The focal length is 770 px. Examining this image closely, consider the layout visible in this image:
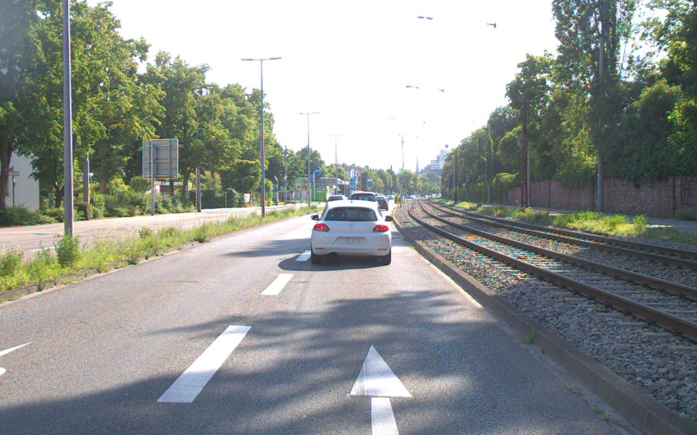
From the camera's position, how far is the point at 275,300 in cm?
1074

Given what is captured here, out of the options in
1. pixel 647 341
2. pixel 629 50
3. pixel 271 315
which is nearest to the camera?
pixel 647 341

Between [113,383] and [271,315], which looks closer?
[113,383]

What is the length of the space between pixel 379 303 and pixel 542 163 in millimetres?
59471

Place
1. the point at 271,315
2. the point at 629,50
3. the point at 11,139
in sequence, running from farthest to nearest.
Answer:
the point at 629,50, the point at 11,139, the point at 271,315

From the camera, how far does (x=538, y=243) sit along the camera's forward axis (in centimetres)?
1950

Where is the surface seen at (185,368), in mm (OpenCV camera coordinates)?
(-1351, 1195, 6414)

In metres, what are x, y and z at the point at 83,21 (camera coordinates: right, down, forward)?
(-13.89, -9.82, 40.46)

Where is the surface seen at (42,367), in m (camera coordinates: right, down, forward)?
(-2.61, 1.22, 6.67)

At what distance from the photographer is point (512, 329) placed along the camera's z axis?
8236mm

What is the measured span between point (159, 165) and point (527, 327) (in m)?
55.4

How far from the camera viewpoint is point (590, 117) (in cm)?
4638

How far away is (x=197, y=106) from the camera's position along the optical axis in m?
77.7

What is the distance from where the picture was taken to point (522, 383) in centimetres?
610

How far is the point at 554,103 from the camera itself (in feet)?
192

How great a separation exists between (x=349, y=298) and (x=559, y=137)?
167 feet

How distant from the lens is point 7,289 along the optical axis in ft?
36.3

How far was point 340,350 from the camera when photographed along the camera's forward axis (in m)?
7.23

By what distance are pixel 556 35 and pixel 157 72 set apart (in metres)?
37.1

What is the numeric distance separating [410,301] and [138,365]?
4709 millimetres

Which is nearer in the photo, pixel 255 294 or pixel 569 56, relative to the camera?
pixel 255 294

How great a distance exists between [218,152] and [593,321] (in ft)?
225

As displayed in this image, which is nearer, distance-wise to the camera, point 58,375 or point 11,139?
point 58,375
